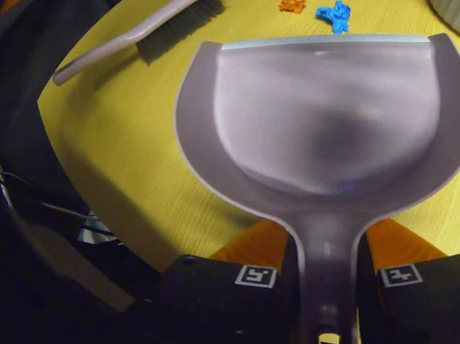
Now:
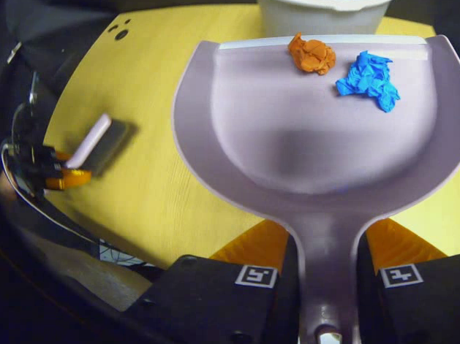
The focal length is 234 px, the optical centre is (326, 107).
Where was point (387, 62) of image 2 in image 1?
moved
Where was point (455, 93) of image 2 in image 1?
moved
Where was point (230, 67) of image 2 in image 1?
moved
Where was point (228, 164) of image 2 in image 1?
moved
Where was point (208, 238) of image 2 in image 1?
hidden
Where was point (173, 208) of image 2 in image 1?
hidden
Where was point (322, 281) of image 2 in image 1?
on the gripper
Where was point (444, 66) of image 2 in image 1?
moved
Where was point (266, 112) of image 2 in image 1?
moved
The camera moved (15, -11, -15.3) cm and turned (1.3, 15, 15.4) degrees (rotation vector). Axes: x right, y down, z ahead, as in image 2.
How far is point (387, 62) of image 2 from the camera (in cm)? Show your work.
In image 1: it moved, so can't triangulate
Depth: about 19.0 cm
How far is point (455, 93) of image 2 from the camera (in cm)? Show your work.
In image 1: it moved, so can't triangulate
Depth: about 16.0 cm
